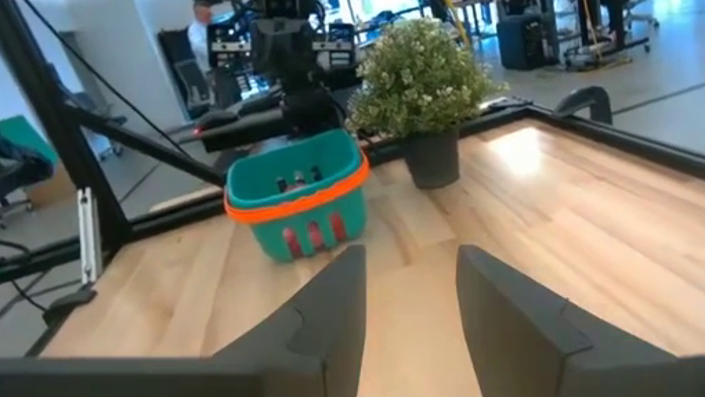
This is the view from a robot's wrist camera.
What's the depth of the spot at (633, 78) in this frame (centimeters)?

About 366.0 centimetres from the camera.

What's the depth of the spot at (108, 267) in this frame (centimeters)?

About 69.8 centimetres from the camera.

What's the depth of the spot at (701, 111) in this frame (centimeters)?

About 269.1 centimetres from the camera.

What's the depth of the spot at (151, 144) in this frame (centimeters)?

About 71.3 centimetres from the camera.

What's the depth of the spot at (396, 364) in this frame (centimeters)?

About 33.7 centimetres from the camera.

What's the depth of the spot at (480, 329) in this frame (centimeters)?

About 8.9 centimetres from the camera.

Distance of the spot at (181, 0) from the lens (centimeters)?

About 502.7 centimetres.

